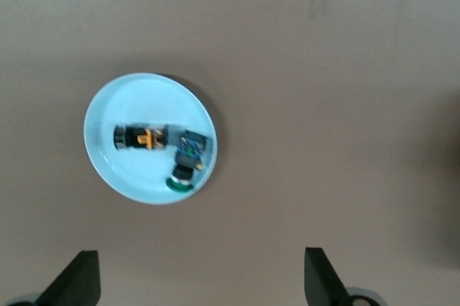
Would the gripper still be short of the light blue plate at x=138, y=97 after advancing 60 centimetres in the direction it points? No
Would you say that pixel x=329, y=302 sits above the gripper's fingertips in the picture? No
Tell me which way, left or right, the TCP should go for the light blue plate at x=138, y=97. Left
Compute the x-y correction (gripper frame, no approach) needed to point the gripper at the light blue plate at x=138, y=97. 10.8 centimetres left and 7.1 centimetres up
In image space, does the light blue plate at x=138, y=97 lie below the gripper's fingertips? No
